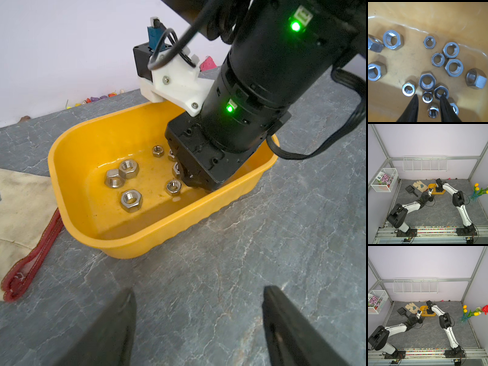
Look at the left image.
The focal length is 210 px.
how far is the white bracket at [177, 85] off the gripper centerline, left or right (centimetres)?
Left 1.6 cm
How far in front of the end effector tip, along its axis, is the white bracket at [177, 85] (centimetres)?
13.0 cm
